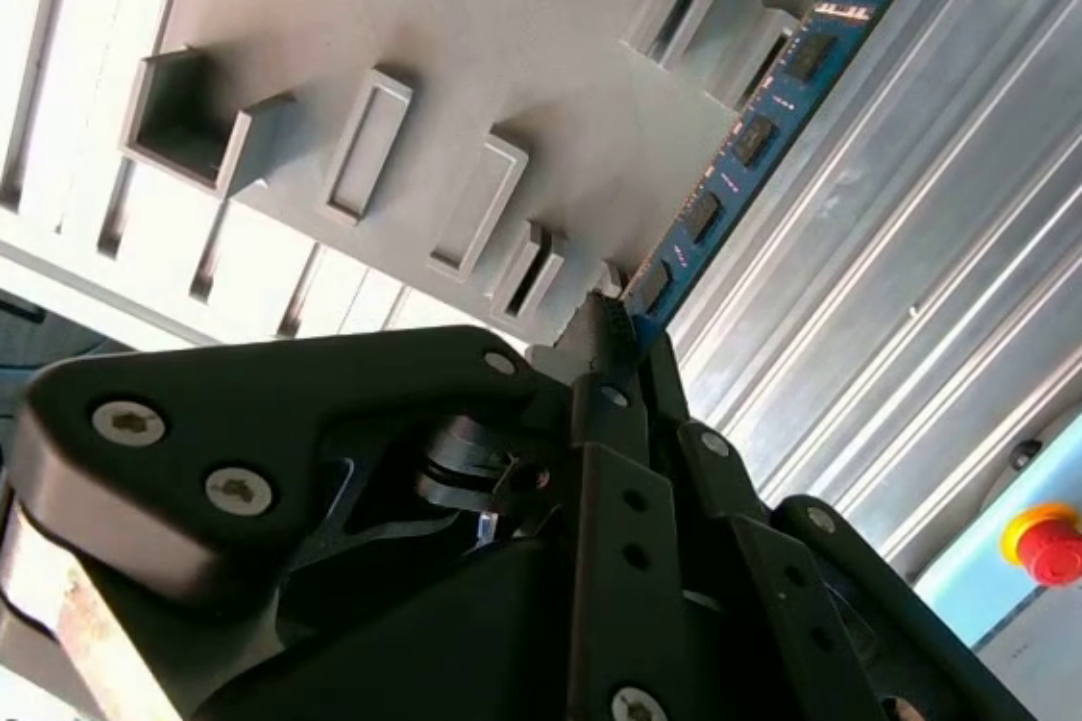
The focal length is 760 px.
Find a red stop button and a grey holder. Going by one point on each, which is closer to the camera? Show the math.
Red stop button: at (1056, 554), depth ≈ 33.3 cm
Grey holder: at (172, 133), depth ≈ 27.5 cm
Compare the depths: 27.5 < 33.3
Closer: grey holder
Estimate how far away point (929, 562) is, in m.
0.400
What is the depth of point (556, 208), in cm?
30.4
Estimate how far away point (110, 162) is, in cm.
30.1
